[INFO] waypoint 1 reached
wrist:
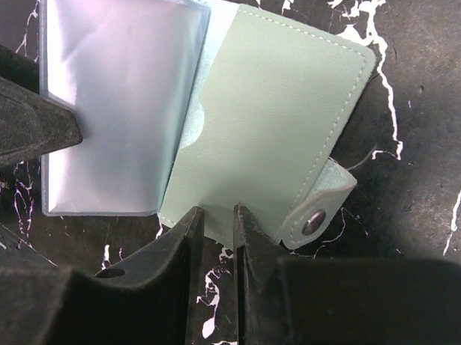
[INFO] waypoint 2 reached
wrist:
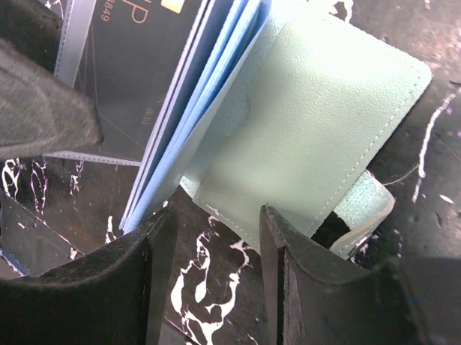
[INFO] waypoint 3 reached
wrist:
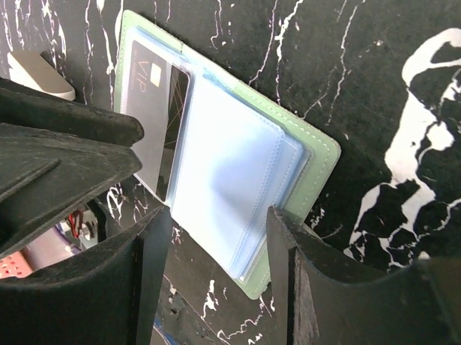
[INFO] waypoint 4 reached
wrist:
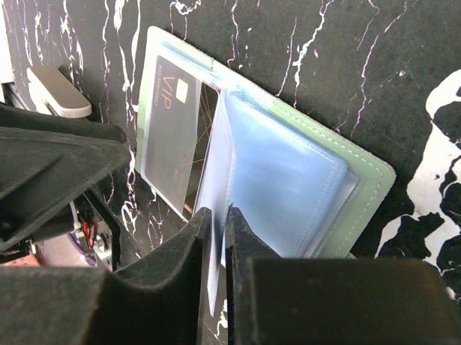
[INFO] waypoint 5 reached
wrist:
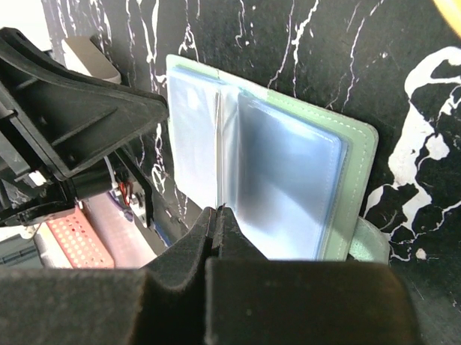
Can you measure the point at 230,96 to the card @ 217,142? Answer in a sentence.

Taking depth into account, the point at 230,96 and the card @ 217,142 are 3.0cm apart.

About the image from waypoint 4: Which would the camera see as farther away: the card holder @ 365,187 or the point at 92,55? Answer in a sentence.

Of the card holder @ 365,187 and the point at 92,55, the more distant from the viewpoint is the point at 92,55.

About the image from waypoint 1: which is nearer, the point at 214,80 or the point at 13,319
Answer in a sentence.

Of the point at 214,80 and the point at 13,319, the one in front from the camera's view is the point at 13,319.

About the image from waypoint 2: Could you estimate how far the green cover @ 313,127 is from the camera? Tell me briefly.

The green cover @ 313,127 lies at roughly 13.3cm from the camera.

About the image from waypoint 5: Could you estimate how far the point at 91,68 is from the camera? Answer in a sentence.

The estimated depth of the point at 91,68 from the camera is 31.6cm.

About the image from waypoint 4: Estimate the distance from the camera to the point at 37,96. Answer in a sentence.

Looking through the camera, the point at 37,96 is about 33.0cm away.

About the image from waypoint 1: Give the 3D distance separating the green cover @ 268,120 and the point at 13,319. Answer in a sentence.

The Euclidean distance from the green cover @ 268,120 to the point at 13,319 measures 11.4cm.

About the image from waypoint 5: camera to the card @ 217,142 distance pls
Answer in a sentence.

Relative to the camera, the card @ 217,142 sits at a depth of 19.1cm.

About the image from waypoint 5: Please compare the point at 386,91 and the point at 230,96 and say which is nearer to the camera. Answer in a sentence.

In the comparison between the point at 386,91 and the point at 230,96, the closer to the camera is the point at 386,91.

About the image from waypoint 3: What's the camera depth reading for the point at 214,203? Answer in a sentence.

Along the camera's viewing axis, the point at 214,203 is 18.1cm out.

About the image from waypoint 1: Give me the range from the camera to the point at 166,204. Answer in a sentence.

Judging by eye, the point at 166,204 is 16.4cm from the camera.

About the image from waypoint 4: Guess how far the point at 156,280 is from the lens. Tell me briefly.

The point at 156,280 lies at roughly 6.7cm from the camera.

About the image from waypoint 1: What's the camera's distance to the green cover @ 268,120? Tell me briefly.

From the lens, the green cover @ 268,120 is about 13.3cm away.

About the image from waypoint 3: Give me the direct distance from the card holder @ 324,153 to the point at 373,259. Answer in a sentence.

The Euclidean distance from the card holder @ 324,153 to the point at 373,259 measures 4.6cm.

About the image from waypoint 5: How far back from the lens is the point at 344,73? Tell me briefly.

The camera depth at the point at 344,73 is 12.6cm.

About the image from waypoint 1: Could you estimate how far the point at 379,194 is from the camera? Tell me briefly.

The camera depth at the point at 379,194 is 12.5cm.

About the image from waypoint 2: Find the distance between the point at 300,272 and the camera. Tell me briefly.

The point at 300,272 sits 7.1cm from the camera.

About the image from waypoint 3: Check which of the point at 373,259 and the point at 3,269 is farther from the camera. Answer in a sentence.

Comparing how far the point at 373,259 and the point at 3,269 are from the camera, the farther is the point at 3,269.

